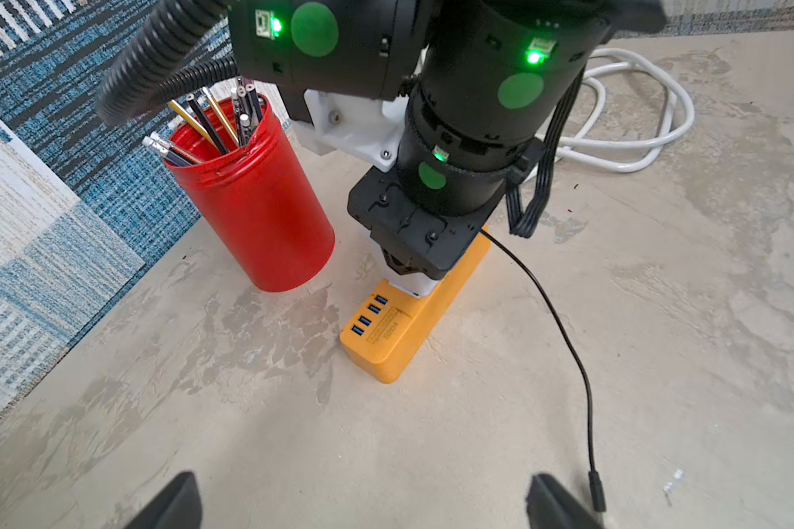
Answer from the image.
### Tell me the distance from the camera to the red pencil cup. In inches, please. Answer in JSON.
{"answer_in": 13.5}

### Could you work out how far sideways the hand must move to line up with the red pencil cup in inches? Answer in JSON. Use signs: + is right.
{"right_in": -3.9}

